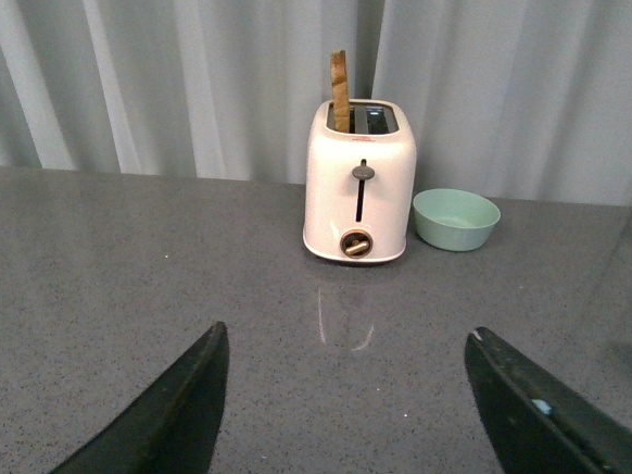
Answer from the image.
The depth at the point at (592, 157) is 72 centimetres.
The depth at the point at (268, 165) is 79 centimetres.
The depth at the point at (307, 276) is 54 centimetres.
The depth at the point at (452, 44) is 65 centimetres.
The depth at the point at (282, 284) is 53 centimetres.
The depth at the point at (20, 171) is 82 centimetres.
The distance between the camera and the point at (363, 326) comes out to 46 centimetres.
